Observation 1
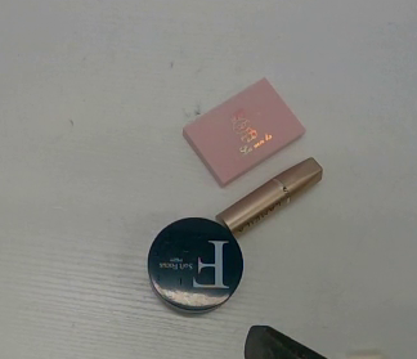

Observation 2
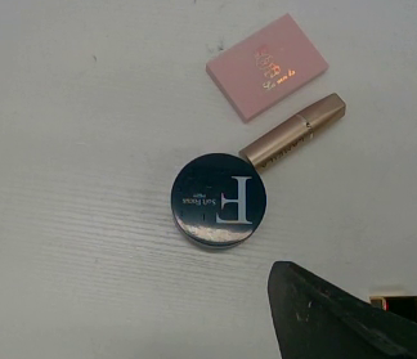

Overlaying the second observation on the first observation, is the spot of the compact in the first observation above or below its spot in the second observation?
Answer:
below
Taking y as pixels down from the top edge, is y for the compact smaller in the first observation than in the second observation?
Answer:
no
